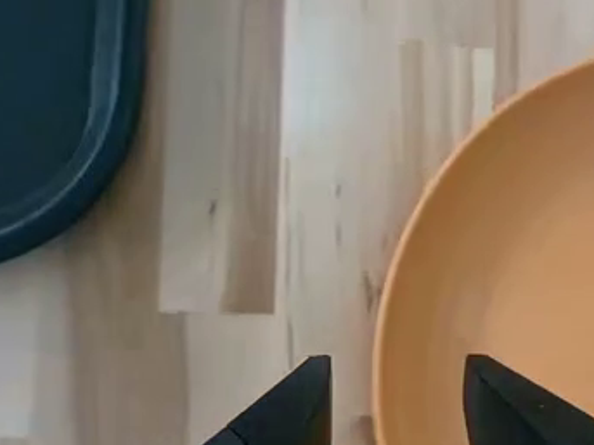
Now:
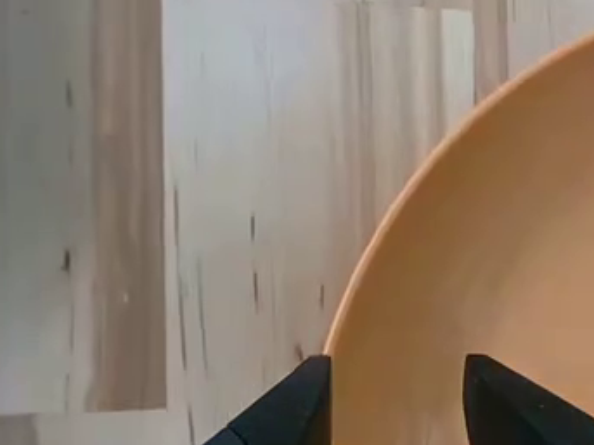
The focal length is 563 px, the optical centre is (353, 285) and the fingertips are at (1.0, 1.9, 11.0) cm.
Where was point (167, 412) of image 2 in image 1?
[273, 320]
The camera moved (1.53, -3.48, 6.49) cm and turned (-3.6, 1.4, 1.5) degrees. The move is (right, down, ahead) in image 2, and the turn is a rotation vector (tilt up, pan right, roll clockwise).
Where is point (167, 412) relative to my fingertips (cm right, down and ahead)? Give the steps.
Same point in image 1: (273, 320)
Lens distortion: small
With the camera's turn undone = (273, 320) rotated by (3.6, -1.4, -1.5) degrees = (260, 287)
Disparity in y = 287 - 412 = -125 px
Pixels from centre = 287 - 285 = 2 px
Depth = (focal length · move down - pixels from centre · move ahead) / disparity = (563 · (-3.48) - 2 · 6.49) / (-125) = (-1959.24 - 12.98) / (-125) = -1972.22 / (-125) = 15.8 cm
Right of the camera = (x - centre x) · depth / focal length = (167 - 353) · 15.8 / 563 = -5.2 cm
Down from the camera = (y - centre y) · depth / focal length = (412 - 285) · 15.8 / 563 = 3.6 cm
From the fingertips = (right, down, depth) - fingertips = (-5.2, 3.6, 15.8) - (1.0, 1.9, 11.0) = (-6.2, 1.7, 4.8) cm
Between the fingers? no
